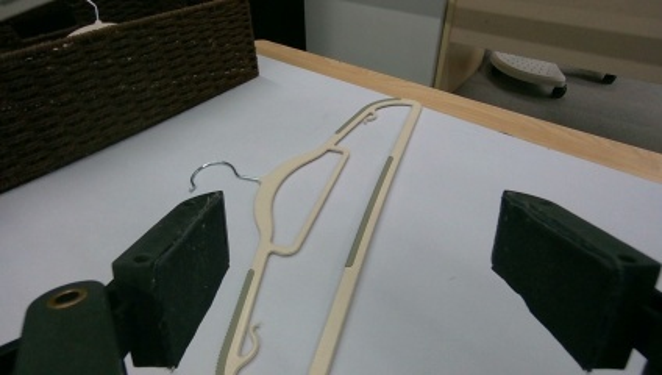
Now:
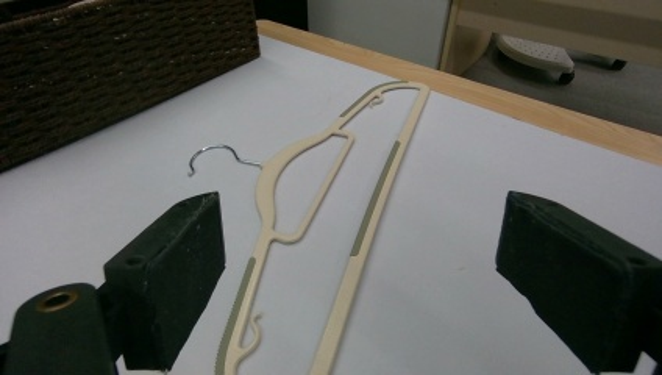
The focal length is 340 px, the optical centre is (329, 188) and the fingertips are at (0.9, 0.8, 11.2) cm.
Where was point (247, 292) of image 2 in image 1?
[246, 303]
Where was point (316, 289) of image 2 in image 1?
[312, 299]
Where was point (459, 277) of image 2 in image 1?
[452, 284]
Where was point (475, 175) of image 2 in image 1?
[466, 188]
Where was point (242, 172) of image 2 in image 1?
[241, 188]
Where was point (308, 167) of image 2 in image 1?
[305, 182]
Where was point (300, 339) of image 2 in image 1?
[297, 348]
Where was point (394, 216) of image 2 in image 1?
[387, 228]
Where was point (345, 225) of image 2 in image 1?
[341, 238]
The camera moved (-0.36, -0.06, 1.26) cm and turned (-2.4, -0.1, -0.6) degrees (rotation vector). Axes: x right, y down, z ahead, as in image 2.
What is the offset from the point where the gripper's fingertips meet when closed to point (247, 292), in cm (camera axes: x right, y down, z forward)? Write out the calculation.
In image 1: (246, 303)
Lens distortion: small
Corrected for the turn = (246, 303) rotated by (2.4, 0.1, 0.6) degrees = (247, 286)
Disparity in y = 286 - 292 = -6 px, too small to triangulate
Estimated depth ~ 24.1 cm
Right of the camera = (x - centre x) * depth / focal length = (247 - 329) * 24.1 / 340 = -5.8 cm
Down from the camera = (y - centre y) * depth / focal length = (292 - 188) * 24.1 / 340 = 7.4 cm
From the fingertips = (right, down, depth) - fingertips = (-5.8, 7.4, 24.1) - (0.9, 0.8, 11.2) = (-6.7, 6.6, 12.9) cm
If I closed now, would that point be between the fingertips? no
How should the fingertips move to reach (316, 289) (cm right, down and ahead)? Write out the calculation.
In image 1: (312, 299)
Lens distortion: small
Corrected for the turn = (312, 299) rotated by (2.4, 0.1, 0.6) degrees = (312, 283)
Disparity in y = 283 - 289 = -6 px, too small to triangulate
Estimated depth ~ 24.2 cm
Right of the camera = (x - centre x) * depth / focal length = (316 - 329) * 24.2 / 340 = -0.9 cm
Down from the camera = (y - centre y) * depth / focal length = (289 - 188) * 24.2 / 340 = 7.2 cm
From the fingertips = (right, down, depth) - fingertips = (-0.9, 7.2, 24.2) - (0.9, 0.8, 11.2) = (-1.8, 6.4, 13.0) cm
If I closed now, would that point be between the fingertips? no
